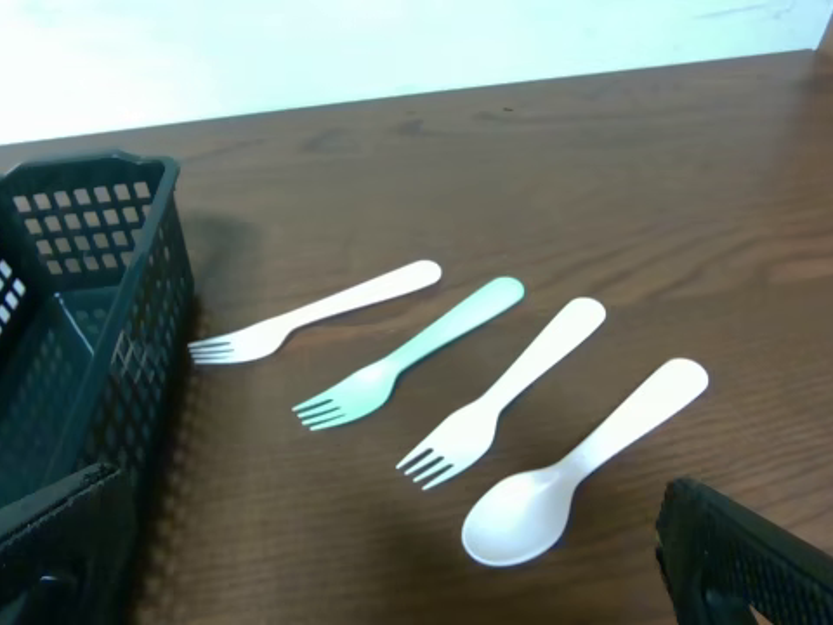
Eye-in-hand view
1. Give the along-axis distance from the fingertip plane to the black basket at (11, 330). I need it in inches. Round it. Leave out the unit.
9
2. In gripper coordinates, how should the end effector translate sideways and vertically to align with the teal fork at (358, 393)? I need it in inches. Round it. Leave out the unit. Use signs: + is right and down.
-1, 4
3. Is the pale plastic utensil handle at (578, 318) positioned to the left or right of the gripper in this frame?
right
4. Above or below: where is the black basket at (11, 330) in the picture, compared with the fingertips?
Above.
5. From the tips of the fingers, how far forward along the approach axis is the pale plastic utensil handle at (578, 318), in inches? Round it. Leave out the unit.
9
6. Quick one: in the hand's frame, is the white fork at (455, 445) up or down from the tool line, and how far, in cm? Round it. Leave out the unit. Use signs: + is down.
10
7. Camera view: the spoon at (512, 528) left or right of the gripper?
right
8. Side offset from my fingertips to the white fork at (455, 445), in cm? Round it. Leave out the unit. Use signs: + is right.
3
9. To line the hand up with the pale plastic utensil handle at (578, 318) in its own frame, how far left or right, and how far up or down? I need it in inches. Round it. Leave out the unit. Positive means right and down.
4, 3
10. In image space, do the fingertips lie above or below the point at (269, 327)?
Below.
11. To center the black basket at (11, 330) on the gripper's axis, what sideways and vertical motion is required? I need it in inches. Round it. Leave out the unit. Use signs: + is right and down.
-9, 3
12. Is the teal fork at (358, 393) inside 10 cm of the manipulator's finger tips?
No.
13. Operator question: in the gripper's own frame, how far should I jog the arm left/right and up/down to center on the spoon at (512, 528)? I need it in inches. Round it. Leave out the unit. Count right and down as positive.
2, 4
